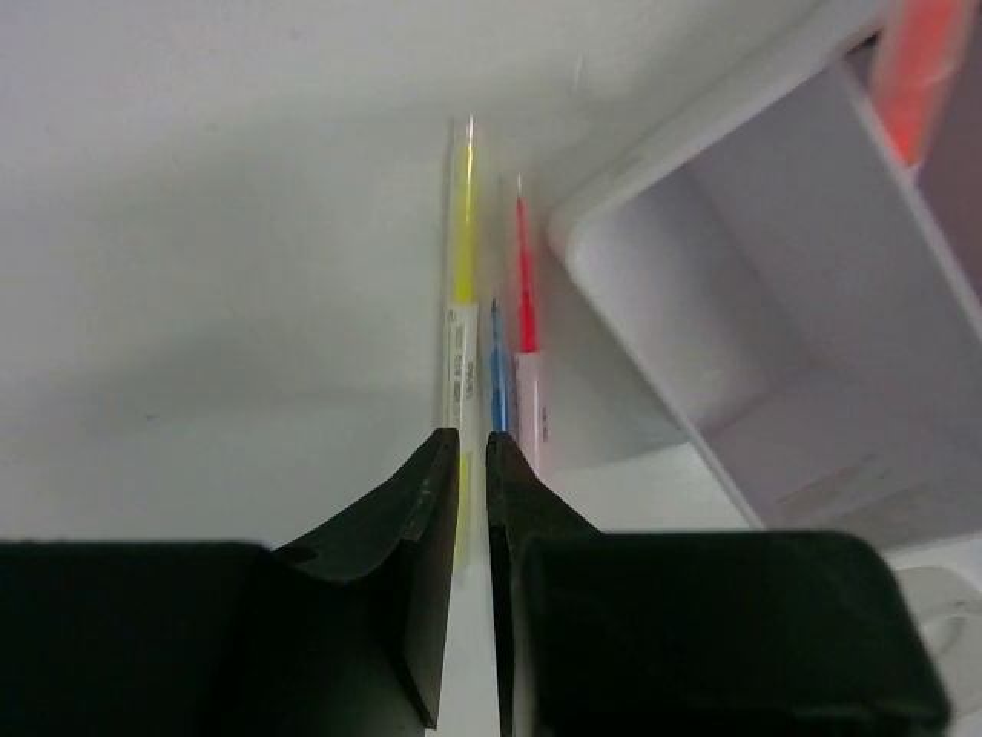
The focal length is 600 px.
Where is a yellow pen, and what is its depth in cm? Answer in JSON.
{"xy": [465, 226], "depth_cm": 17.9}
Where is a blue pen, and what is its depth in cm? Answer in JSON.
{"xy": [499, 353], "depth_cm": 18.9}
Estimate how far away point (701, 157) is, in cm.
16.4
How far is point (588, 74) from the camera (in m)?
0.17
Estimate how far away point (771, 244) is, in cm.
16.0
